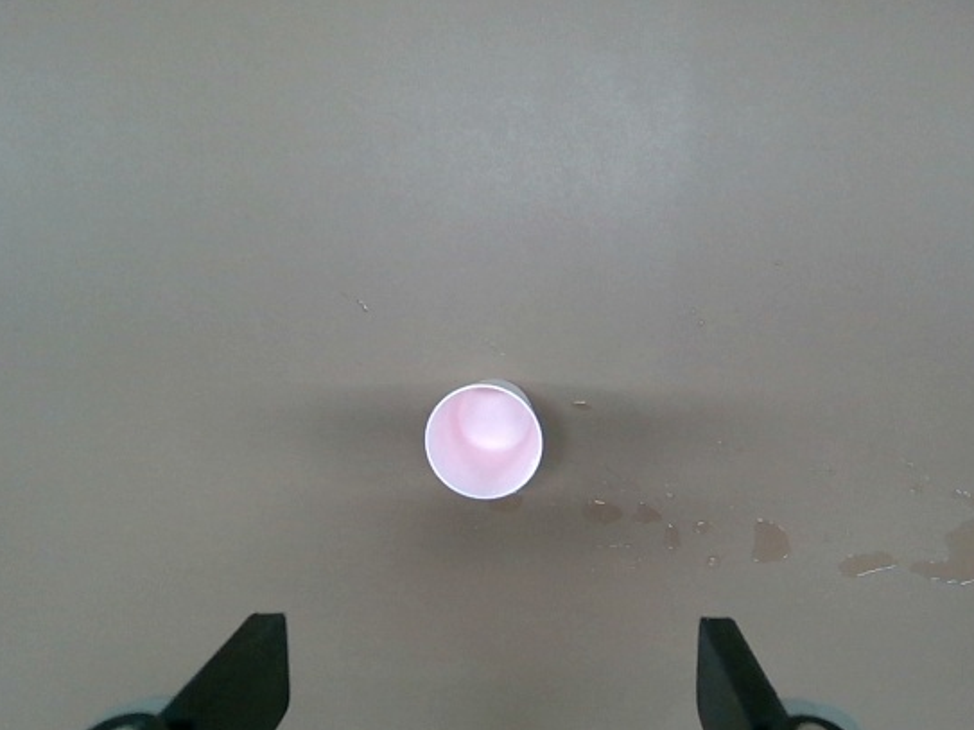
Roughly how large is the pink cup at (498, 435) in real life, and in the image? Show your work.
Real size: about 8.5 cm
Endpoints: (428, 459), (537, 423)
Size in the image = sqrt((537 - 428)^2 + (459 - 423)^2) = 115 px
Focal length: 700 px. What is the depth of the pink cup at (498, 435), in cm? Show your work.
Distance from the camera = focal length * real size / size in the image = 700 * 8.5 / 115 = 51.7 cm
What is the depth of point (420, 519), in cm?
54.0
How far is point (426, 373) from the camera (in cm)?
52.3
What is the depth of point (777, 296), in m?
0.51
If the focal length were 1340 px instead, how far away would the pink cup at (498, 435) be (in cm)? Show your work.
Distance from the camera = focal length * real size / size in the image = 1340 * 8.5 / 115 = 99.0 cm
